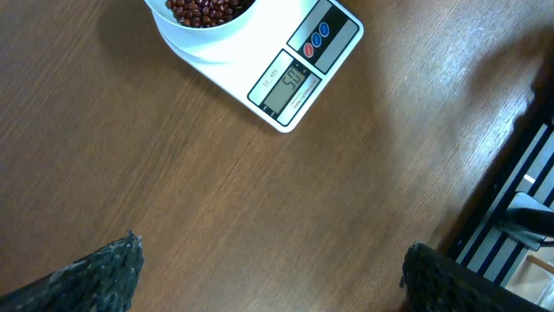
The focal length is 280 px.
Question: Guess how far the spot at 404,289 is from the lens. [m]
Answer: 0.321

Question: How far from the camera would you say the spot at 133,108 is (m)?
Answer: 0.329

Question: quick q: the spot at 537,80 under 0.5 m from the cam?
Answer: yes

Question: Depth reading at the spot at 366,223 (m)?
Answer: 0.324

